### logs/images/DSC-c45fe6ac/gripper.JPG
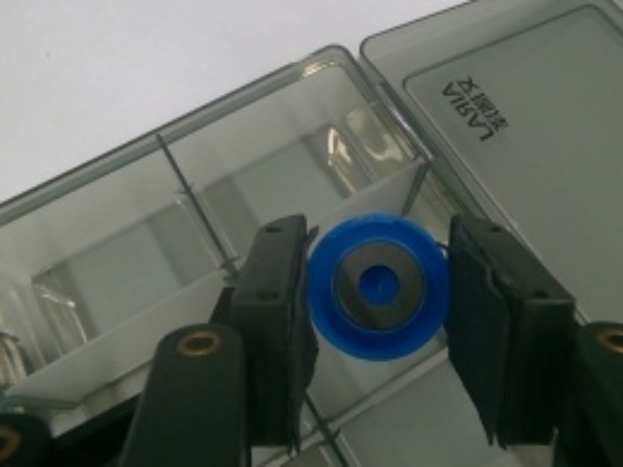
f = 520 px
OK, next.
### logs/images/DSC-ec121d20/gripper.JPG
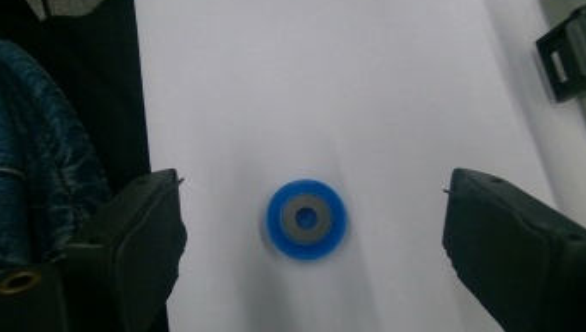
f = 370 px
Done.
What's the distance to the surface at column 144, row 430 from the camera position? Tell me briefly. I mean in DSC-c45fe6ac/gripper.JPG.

I'd say 5.2 centimeters.

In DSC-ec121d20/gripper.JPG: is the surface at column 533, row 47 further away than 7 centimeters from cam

yes

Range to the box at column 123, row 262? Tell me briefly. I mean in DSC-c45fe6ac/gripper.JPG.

Estimated at 18.4 centimeters.

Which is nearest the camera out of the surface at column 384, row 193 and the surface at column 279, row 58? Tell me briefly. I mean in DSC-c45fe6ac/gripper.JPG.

It looks like the surface at column 384, row 193 is nearer.

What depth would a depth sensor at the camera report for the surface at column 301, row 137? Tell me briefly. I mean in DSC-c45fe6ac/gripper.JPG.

That's 20.1 centimeters.

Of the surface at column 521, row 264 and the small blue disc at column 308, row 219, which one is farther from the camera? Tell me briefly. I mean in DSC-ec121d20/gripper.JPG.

The small blue disc at column 308, row 219 is the farther one.

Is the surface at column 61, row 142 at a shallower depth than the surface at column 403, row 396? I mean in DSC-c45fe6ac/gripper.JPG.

no

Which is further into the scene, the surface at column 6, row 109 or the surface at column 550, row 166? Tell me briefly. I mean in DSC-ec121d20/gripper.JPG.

Looks like the surface at column 6, row 109.

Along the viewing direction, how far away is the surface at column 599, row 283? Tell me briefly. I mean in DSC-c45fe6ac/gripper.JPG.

Roughly 17.5 centimeters from the viewpoint.

